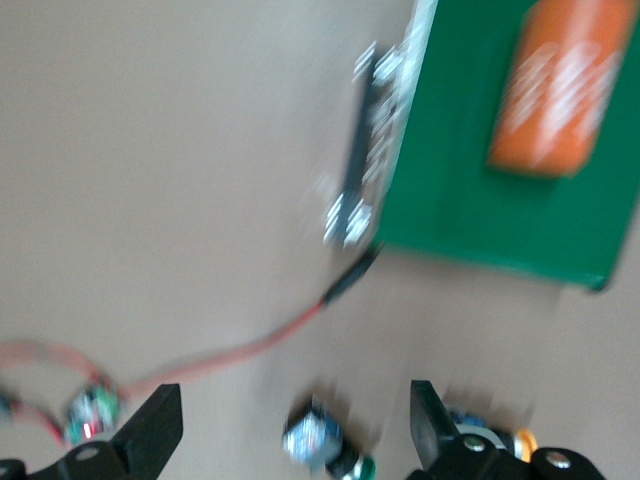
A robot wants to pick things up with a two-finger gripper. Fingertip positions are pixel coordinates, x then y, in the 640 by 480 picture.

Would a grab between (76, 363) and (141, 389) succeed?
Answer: No

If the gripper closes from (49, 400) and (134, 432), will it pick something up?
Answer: Yes

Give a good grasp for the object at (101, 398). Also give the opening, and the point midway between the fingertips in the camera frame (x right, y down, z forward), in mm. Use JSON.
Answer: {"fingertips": [[60, 402], [124, 428]], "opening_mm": 57, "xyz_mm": [-196, 146, 327]}

